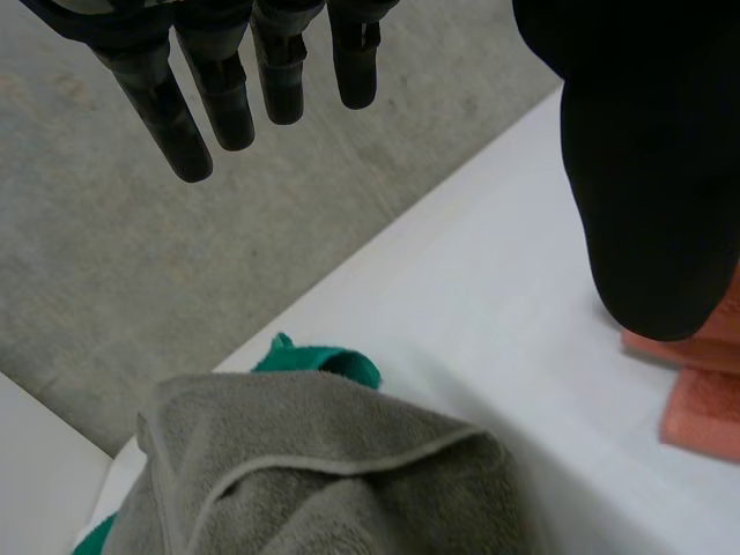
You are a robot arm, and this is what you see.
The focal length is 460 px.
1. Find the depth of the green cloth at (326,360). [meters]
0.367 meters
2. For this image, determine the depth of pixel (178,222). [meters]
0.641 meters
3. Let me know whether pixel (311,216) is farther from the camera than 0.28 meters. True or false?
true
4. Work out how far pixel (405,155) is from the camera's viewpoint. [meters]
0.723 meters
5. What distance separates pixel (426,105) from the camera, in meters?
0.716 meters
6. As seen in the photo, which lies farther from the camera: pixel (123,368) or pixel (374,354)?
pixel (123,368)
